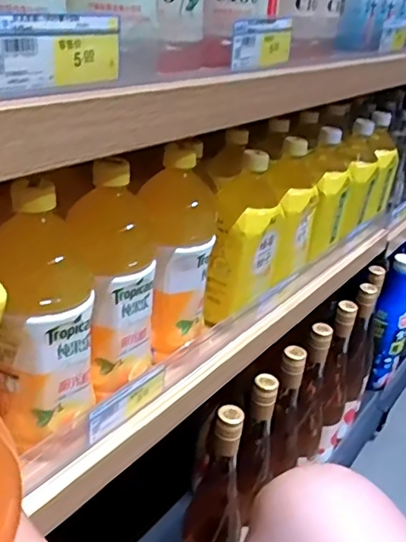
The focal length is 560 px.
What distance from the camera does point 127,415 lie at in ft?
1.70

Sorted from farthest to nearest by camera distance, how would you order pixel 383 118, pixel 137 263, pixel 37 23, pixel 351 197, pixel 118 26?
pixel 383 118, pixel 351 197, pixel 137 263, pixel 118 26, pixel 37 23

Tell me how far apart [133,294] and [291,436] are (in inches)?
16.77

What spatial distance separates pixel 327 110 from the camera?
89.8 cm

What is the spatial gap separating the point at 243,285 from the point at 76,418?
0.818ft

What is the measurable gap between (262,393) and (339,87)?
39.6cm

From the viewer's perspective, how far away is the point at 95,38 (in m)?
0.33

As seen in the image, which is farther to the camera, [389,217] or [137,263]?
[389,217]

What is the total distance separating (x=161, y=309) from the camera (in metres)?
0.55

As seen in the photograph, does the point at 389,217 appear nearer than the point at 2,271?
No

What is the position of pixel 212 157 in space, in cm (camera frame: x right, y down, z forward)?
(1.1, -14.3, 70.1)

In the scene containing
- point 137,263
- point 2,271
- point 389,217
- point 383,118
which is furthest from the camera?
point 389,217

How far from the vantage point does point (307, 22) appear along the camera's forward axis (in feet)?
1.81

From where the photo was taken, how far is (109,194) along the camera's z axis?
46.1 centimetres

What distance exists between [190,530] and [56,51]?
580 millimetres

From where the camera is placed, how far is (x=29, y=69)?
304 millimetres

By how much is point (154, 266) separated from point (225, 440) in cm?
23.2

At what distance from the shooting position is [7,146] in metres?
0.29

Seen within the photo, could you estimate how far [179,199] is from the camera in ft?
1.71

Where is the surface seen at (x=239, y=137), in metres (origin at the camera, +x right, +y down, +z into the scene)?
(0.046, -0.169, 0.708)

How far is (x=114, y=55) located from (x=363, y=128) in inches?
21.73

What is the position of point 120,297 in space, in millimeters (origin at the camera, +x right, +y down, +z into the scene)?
(-70, 23, 474)

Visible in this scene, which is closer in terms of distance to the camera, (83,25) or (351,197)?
(83,25)
